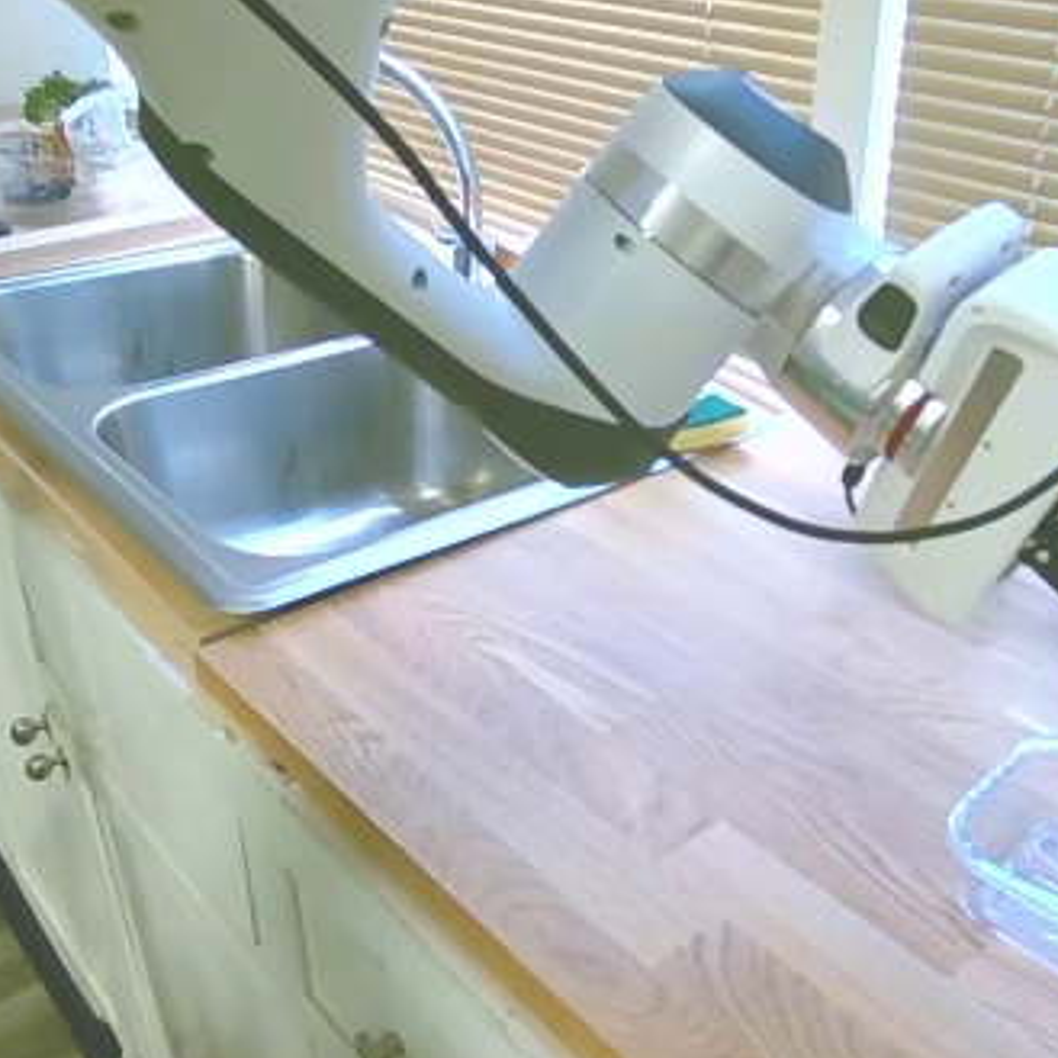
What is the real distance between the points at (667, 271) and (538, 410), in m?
0.073
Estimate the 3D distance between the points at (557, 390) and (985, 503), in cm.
19.3
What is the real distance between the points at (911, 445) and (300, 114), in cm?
29.8
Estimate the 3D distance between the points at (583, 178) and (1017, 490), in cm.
21.8
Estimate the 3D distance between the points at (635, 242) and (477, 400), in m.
0.085
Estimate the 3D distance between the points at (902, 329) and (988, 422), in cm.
5.4
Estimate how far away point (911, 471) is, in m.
0.569
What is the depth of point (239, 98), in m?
0.367
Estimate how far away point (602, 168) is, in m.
0.487
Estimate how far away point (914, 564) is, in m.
0.605
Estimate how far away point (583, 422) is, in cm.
50.1
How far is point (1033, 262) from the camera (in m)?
0.473
